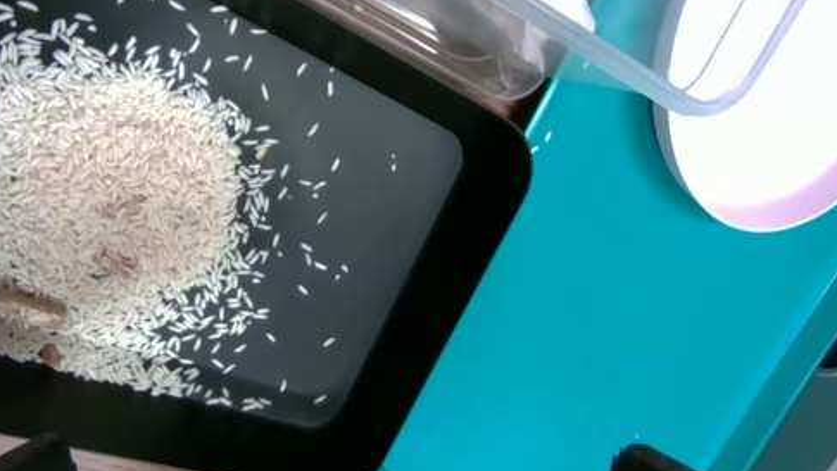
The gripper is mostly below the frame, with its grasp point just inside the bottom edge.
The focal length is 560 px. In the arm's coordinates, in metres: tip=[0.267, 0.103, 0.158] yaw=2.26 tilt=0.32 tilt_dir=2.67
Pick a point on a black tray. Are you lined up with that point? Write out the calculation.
Black tray: at (378, 180)
Spot straight below the gripper: (232, 225)
Offset right in the image ≈ 0.067 m
Offset up in the image ≈ 0.017 m
Image right, in the arm's axes = (cos(yaw), sin(yaw)) = (cos(2.26), sin(2.26)) = (-0.636, 0.772)
Image up, in the arm's axes = (-sin(yaw), cos(yaw)) = (-0.772, -0.636)
Move = offset right × image right + offset up × image up = 0.067 × (-0.636, 0.772) + 0.017 × (-0.772, -0.636) = (-0.056, 0.041) m
Target = tip + move = (0.267, 0.103) + (-0.056, 0.041) = (0.211, 0.144) m
Length of the move = √((-0.056)² + 0.041²) = 0.069 m
Lined up (within 0.02 m)? 0.069 ≥ 0.02, so no
